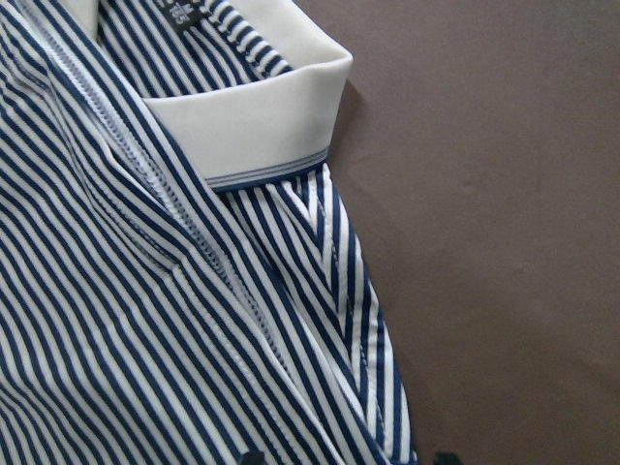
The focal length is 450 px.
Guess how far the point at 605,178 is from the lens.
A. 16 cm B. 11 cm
A
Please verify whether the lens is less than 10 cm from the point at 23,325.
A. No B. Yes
A
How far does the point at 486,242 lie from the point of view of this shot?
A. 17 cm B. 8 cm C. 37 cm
A
